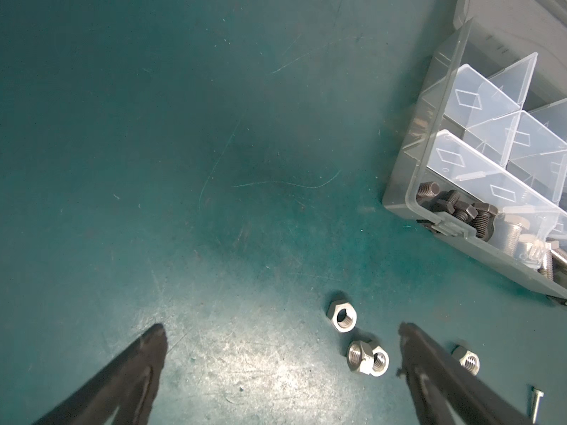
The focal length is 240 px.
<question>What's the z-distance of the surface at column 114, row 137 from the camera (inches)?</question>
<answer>The camera is 7.5 inches from the surface at column 114, row 137.</answer>
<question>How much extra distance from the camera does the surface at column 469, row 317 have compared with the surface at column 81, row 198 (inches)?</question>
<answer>That's about 3.3 inches.</answer>
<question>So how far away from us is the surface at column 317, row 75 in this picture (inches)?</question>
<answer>The depth is 9.3 inches.</answer>
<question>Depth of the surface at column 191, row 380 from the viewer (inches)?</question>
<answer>Approximately 7.8 inches.</answer>
